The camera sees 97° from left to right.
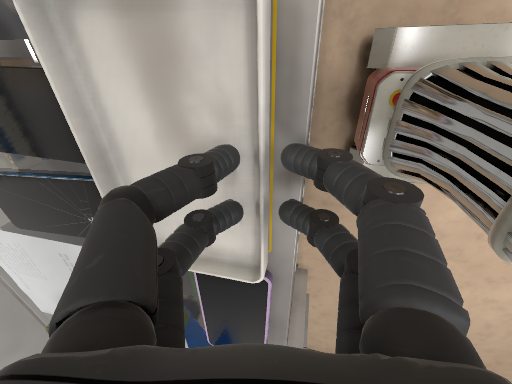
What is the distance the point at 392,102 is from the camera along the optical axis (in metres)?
0.642

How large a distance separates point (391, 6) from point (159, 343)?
3.303 ft

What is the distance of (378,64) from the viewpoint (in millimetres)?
709

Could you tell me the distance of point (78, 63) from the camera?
14.4 cm

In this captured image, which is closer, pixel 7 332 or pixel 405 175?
pixel 405 175

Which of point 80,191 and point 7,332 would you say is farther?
point 7,332

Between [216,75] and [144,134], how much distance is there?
0.069 meters

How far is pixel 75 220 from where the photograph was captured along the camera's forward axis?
22.8 cm

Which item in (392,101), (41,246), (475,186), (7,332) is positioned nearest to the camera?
(41,246)

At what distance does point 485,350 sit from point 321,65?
1.968 m

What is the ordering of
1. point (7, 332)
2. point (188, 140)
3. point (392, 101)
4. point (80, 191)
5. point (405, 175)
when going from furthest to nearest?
point (7, 332)
point (405, 175)
point (392, 101)
point (80, 191)
point (188, 140)

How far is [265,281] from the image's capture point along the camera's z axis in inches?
8.06

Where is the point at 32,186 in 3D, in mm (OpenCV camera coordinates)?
(-211, -5, 215)

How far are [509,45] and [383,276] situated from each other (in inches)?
37.16

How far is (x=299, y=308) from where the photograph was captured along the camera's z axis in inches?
47.55

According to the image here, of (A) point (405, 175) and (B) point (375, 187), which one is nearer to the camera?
(B) point (375, 187)

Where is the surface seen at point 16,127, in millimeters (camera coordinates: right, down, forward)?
(-197, -53, 188)

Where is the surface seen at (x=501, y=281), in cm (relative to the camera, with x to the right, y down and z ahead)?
(122.4, 44.6, 113.9)

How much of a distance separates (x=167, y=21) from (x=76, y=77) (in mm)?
75

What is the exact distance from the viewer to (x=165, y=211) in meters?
0.087

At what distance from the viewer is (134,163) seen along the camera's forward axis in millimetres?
177

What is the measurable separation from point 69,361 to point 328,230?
0.345 feet

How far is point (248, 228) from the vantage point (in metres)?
0.185
